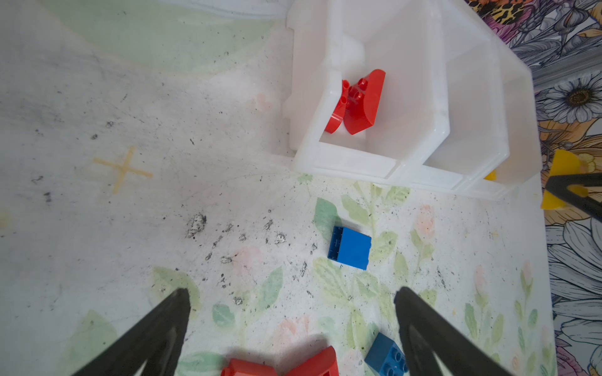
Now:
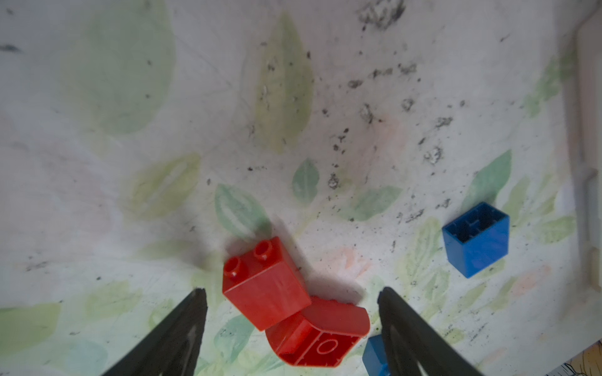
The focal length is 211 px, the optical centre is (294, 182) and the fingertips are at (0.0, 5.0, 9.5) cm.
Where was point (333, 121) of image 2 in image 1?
[212, 278]
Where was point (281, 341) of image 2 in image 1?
out of view
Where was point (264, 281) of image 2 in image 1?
out of view
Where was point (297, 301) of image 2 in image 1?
out of view
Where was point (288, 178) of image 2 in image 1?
[211, 323]
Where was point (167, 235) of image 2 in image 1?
out of view
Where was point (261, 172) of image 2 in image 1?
[193, 335]
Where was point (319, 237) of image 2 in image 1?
[258, 333]
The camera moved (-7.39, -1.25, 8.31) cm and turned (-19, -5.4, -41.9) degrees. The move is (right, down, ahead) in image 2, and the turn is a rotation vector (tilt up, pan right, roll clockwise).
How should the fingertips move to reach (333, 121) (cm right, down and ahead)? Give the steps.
In image 1: (212, 278)
Lens distortion: small
Without the rotation = (212, 278) rotated by (19, 5.4, 41.9) degrees = (220, 141)
Parallax in x = 220 - 333 = -113 px
Pixels from centre = 220 - 294 = -74 px
Depth = (focal length * move right - pixels from centre * move ahead) / parallax = (211 * (-7.39) - (-74) * 8.31) / (-113) = (-1559.29 - (-614.94)) / (-113) = -944.35 / (-113) = 8.4 cm
Right of the camera: about 1.6 cm
Down from the camera: about -2.2 cm
Offset = (right, down, depth) - fingertips = (1.6, -2.2, 8.4) - (0.0, 5.0, 9.5) = (1.6, -7.2, -1.1) cm
Between the fingers? no
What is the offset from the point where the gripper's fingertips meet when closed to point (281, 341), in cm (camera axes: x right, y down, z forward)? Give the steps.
In image 1: out of view, so can't triangulate
Estimated depth: about 11.5 cm
Right of the camera: about -0.7 cm
Down from the camera: about 8.1 cm
Offset = (right, down, depth) - fingertips = (-0.7, 8.1, 11.5) - (0.0, 5.0, 9.5) = (-0.7, 3.1, 2.0) cm
Between the fingers? no
